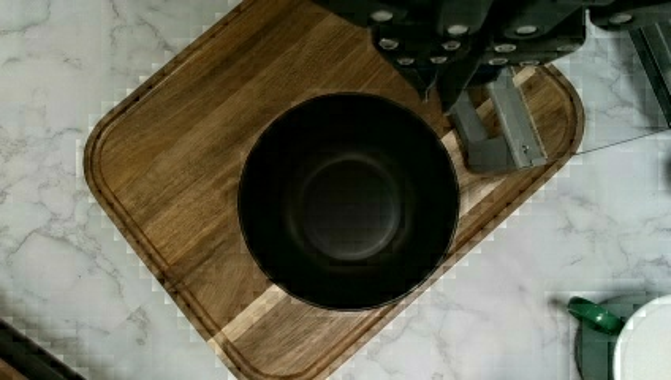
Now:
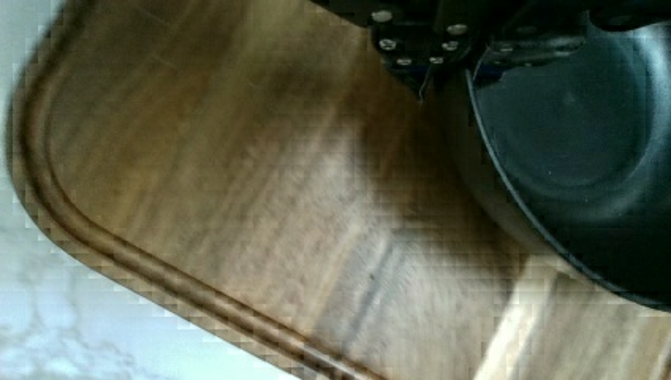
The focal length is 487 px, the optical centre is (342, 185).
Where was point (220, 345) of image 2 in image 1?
[137, 257]
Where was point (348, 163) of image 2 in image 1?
[220, 195]
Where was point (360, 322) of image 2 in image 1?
[194, 269]
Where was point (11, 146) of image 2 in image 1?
[88, 141]
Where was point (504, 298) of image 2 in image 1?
[267, 284]
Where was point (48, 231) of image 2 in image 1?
[87, 180]
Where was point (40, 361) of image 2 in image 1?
[65, 234]
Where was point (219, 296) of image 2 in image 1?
[140, 233]
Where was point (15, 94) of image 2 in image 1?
[97, 121]
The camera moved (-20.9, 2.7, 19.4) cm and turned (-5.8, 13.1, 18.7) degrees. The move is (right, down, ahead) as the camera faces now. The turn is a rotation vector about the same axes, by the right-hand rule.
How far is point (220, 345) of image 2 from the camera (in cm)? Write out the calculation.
Same point in image 1: (137, 257)
Lens distortion: small
Corrected for the turn = (137, 257) rotated by (5.8, -13.1, -18.7) degrees = (28, 302)
Disparity in x = 28 - 220 = -192 px
Pixels from centre = 28 - 342 = -314 px
Depth = (focal length * move right - pixels from centre * move ahead) / disparity = (487 * (-20.9) - (-314) * 19.4) / (-192) = (-10178.3 - (-6091.6)) / (-192) = -4086.7 / (-192) = 21.3 cm
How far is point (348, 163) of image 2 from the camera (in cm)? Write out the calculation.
Same point in image 1: (220, 195)
Lens distortion: small
Corrected for the turn = (220, 195) rotated by (5.8, -13.1, -18.7) degrees = (97, 206)
Disparity in x = 97 - 348 = -251 px
Pixels from centre = 97 - 342 = -245 px
Depth = (focal length * move right - pixels from centre * move ahead) / disparity = (487 * (-20.9) - (-245) * 19.4) / (-251) = (-10178.3 - (-4753)) / (-251) = -5425.3 / (-251) = 21.6 cm
